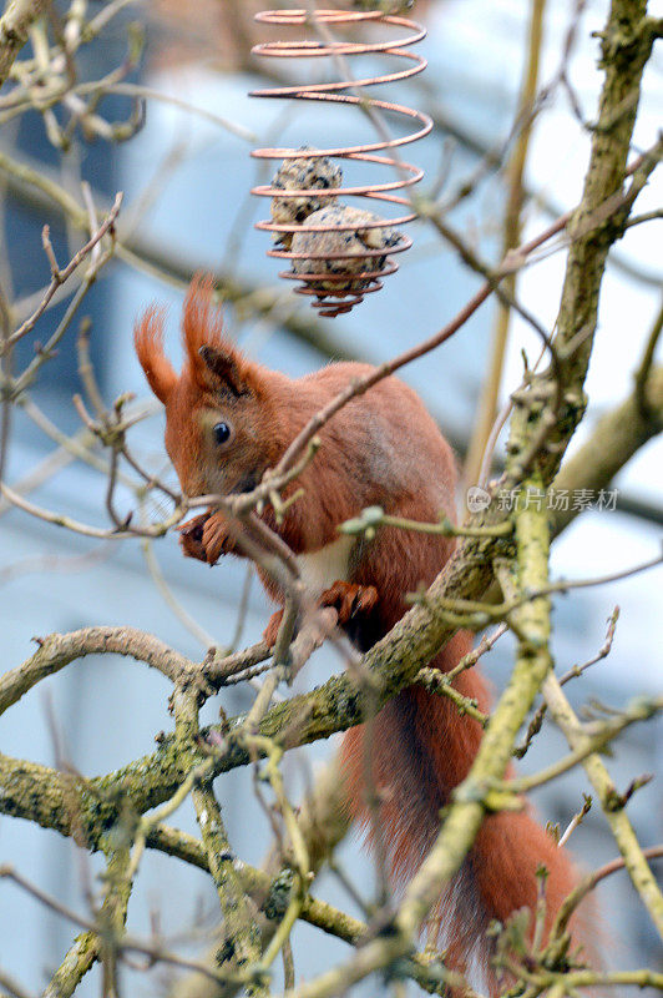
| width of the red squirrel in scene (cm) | 11.9 |
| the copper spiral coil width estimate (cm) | 8.7 |
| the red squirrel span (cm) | 42.8 |
